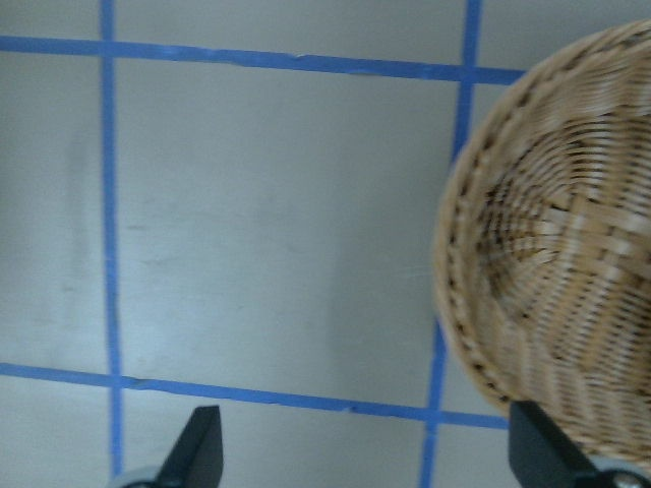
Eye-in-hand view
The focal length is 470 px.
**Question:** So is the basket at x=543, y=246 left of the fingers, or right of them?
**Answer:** right

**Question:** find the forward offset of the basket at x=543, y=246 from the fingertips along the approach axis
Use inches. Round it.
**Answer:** 6 in

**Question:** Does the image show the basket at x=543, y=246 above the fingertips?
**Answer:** yes

